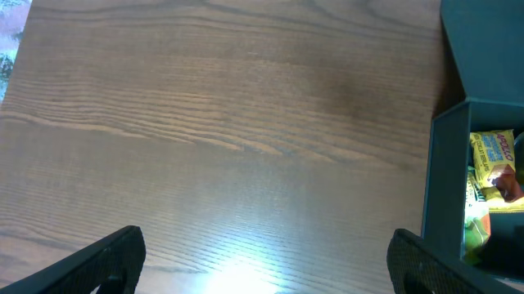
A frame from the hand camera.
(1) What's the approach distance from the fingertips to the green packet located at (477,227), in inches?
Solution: Around 6.4 in.
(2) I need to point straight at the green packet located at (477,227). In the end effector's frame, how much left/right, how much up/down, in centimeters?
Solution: 24.8 cm to the right, 14.5 cm down.
